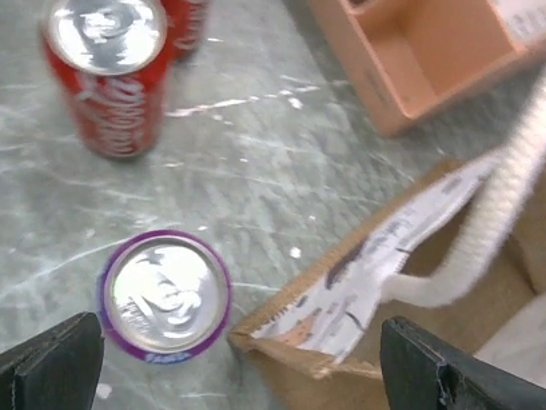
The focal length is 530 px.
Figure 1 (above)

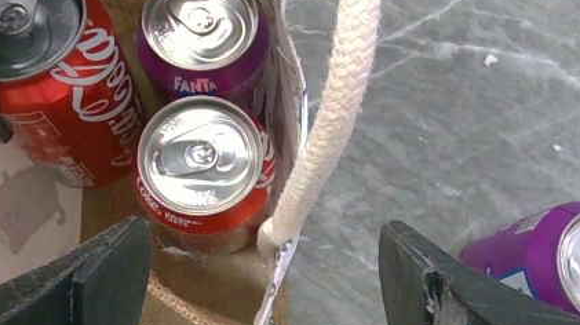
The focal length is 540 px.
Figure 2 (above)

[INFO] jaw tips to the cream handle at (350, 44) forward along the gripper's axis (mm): 17
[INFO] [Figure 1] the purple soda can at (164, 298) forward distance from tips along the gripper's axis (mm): 61
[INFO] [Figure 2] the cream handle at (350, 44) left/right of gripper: right
